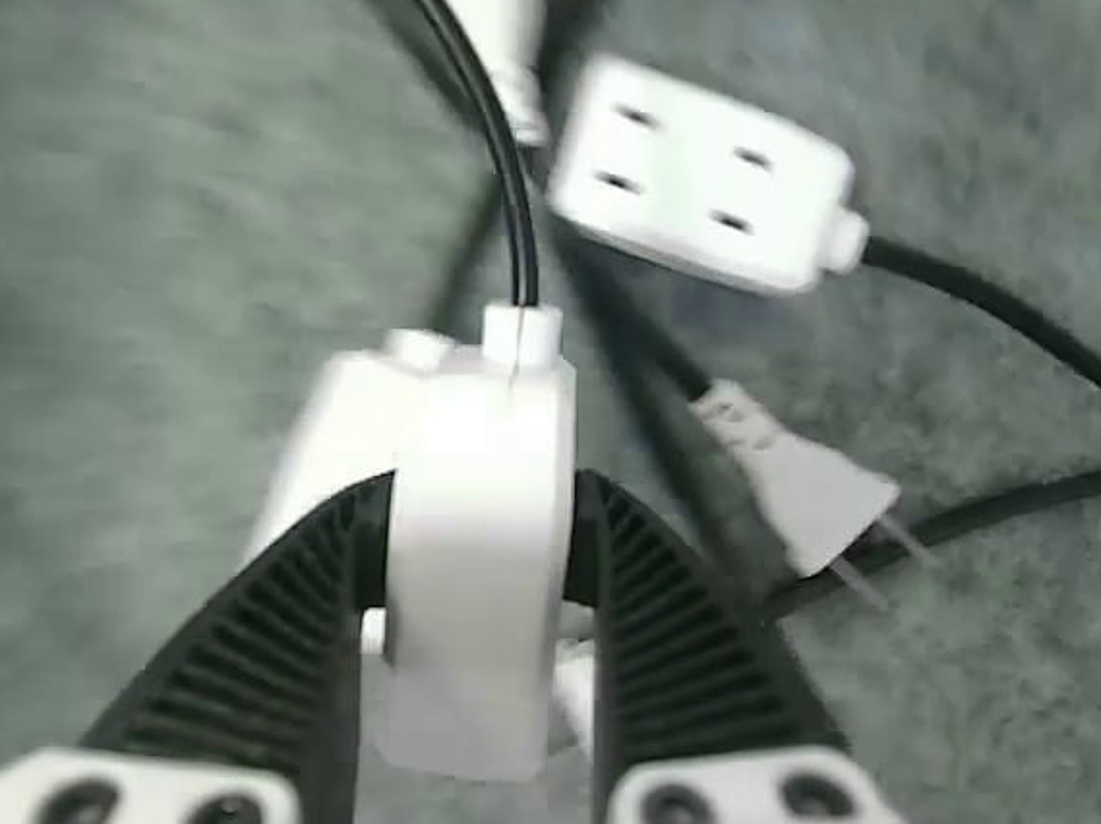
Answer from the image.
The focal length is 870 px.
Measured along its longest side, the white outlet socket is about 6.1 cm.
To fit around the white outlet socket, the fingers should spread 3.2 cm.
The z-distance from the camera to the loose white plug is 17.0 cm.
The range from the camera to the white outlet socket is 15.9 cm.
